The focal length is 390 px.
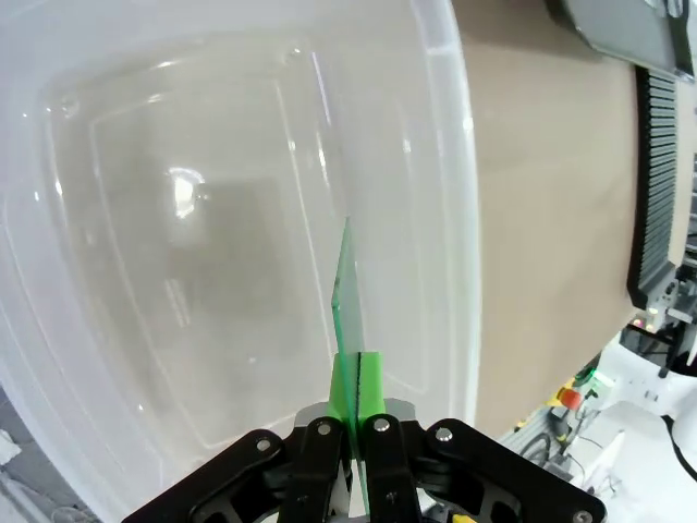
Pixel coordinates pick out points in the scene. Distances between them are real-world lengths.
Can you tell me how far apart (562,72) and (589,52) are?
0.078 m

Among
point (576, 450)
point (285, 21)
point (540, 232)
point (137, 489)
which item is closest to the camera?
point (285, 21)

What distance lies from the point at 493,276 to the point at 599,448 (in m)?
1.145

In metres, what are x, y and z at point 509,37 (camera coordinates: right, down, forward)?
(0.136, -0.214, 0.284)

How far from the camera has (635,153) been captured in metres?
0.463

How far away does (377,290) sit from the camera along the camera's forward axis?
26.6 centimetres

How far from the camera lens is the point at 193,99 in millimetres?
187

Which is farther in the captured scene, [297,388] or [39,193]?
[297,388]

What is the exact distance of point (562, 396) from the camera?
2.289ft

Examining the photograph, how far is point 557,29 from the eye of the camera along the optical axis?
311 millimetres

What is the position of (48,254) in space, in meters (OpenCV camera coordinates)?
(-0.169, -0.014, 0.169)

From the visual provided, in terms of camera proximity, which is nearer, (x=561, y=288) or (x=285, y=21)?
(x=285, y=21)

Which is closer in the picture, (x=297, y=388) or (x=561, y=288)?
(x=297, y=388)

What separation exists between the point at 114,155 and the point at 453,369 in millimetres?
228

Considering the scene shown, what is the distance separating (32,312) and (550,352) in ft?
1.768

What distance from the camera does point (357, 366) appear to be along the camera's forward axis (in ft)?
0.448

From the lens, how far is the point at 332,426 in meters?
0.104

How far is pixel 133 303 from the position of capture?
20.3 centimetres

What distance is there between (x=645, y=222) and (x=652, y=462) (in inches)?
43.66

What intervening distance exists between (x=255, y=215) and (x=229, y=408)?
13.4 centimetres

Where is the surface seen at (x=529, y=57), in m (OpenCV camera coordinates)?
(0.163, -0.208, 0.302)

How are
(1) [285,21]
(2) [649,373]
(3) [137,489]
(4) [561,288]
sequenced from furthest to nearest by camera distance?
(2) [649,373] → (4) [561,288] → (3) [137,489] → (1) [285,21]

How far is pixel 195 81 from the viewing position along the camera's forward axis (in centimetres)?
18.4
